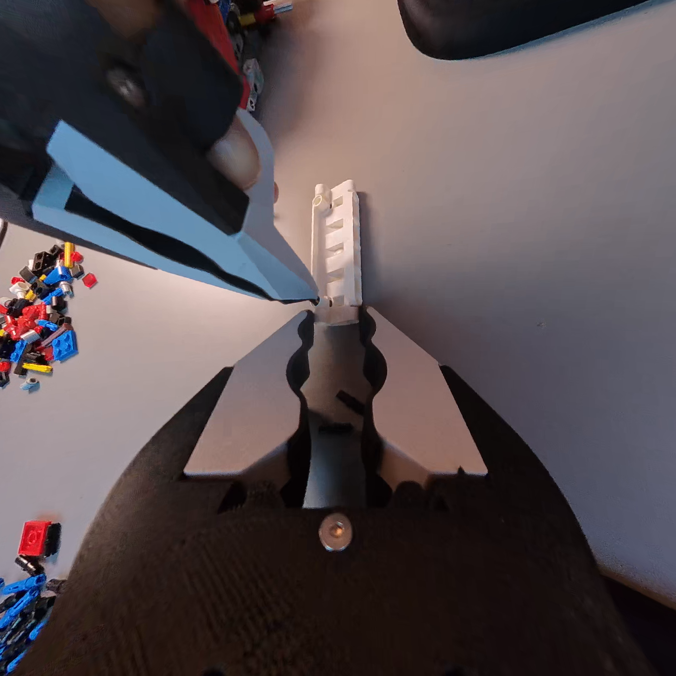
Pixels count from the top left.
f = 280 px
quick q: the surface at column 252, row 599 under 8 cm from the cam? Return JSON. -> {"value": true}
Camera distance of the surface at column 499, row 294 in cm? Return JSON. -> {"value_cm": 14.1}
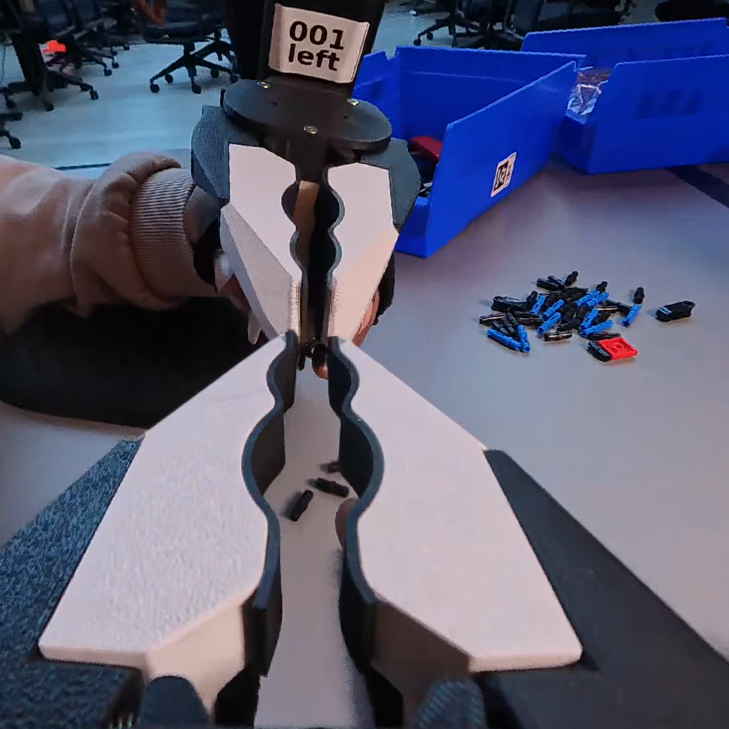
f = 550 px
quick q: the surface at column 188, row 572 under 10 cm from the cam? Return JSON. -> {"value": true}
Camera distance of the surface at column 268, row 35 in cm? Return JSON. -> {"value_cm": 23.6}
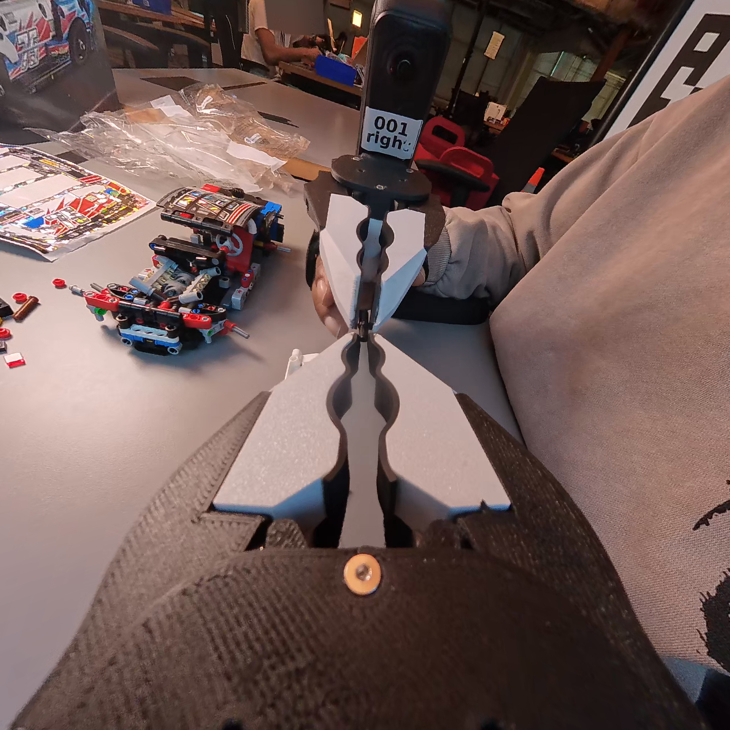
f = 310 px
quick q: the surface at column 583, row 598 under 3 cm from the cam? Return JSON. -> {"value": false}
Camera distance of the surface at column 562, row 409 in cm? Return JSON. -> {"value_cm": 24.5}
